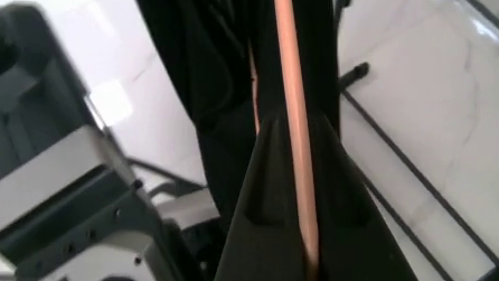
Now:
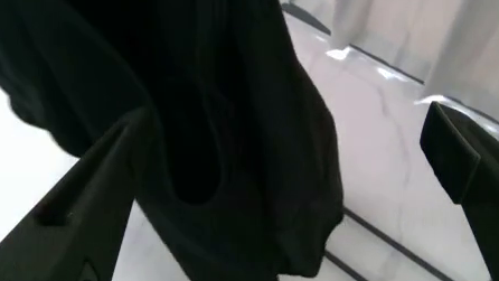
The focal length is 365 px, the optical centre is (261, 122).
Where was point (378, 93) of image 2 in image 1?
[467, 45]
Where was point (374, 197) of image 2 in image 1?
[428, 145]
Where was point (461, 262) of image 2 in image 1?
[494, 225]
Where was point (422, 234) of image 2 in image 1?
[464, 190]
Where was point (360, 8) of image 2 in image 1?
out of view
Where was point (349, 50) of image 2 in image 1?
out of view
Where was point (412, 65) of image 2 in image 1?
out of view
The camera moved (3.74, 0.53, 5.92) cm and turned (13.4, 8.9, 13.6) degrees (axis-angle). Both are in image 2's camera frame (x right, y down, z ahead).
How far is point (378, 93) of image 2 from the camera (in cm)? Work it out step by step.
In image 1: (467, 45)
Lens distortion: small
Corrected for the turn = (467, 45) rotated by (-13.4, -8.9, -13.6) degrees = (381, 98)
Disparity in y = 98 - 93 = 5 px, too small to triangulate
Depth by eye ~ 142.9 cm
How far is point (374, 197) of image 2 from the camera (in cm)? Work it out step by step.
In image 1: (428, 145)
Lens distortion: small
Corrected for the turn = (428, 145) rotated by (-13.4, -8.9, -13.6) degrees = (378, 196)
Disparity in x = 378 - 374 = 4 px, too small to triangulate
Depth by eye ~ 118.0 cm
